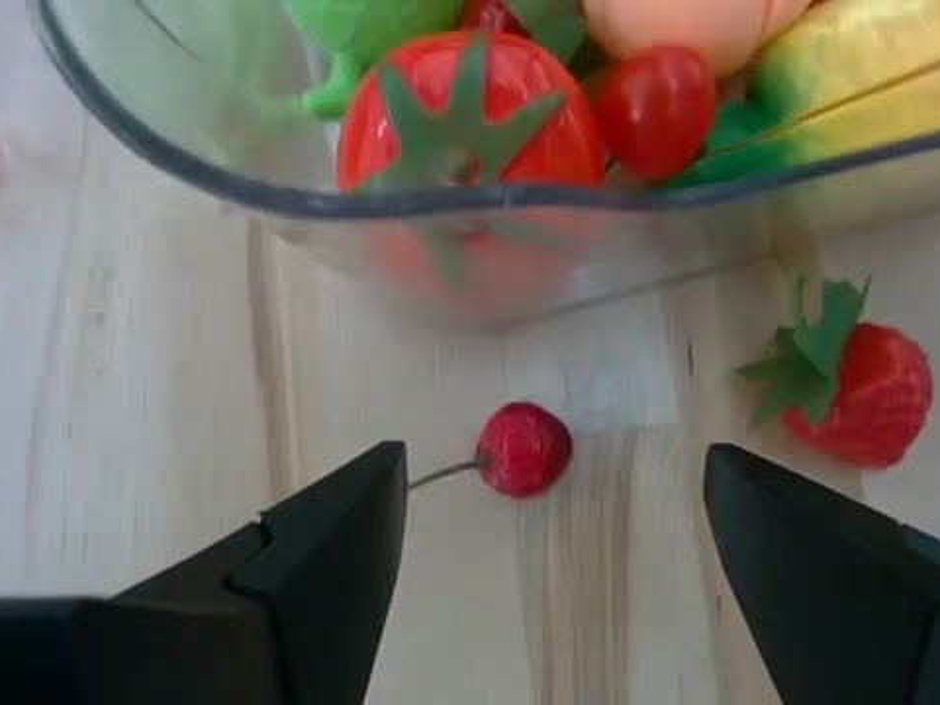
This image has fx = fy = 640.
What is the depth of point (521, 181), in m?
0.12
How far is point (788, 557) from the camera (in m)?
0.08
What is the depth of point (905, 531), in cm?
7.3
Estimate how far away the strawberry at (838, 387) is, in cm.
14.3
